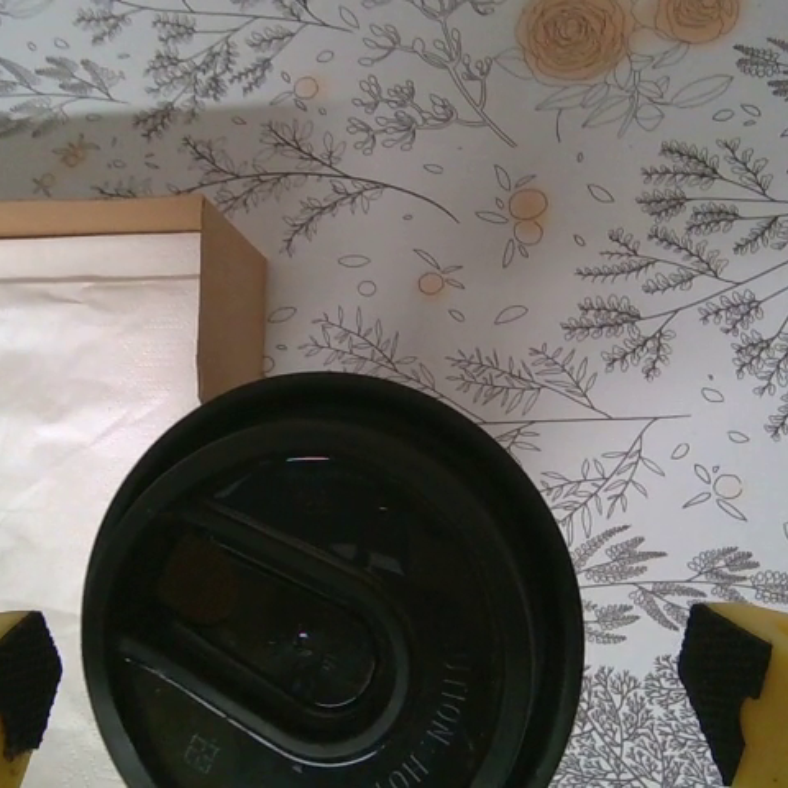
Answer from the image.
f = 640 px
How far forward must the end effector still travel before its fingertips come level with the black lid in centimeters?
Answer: That'd be 0.6cm.
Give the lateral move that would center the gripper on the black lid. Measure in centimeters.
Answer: Should be 0.6cm left.
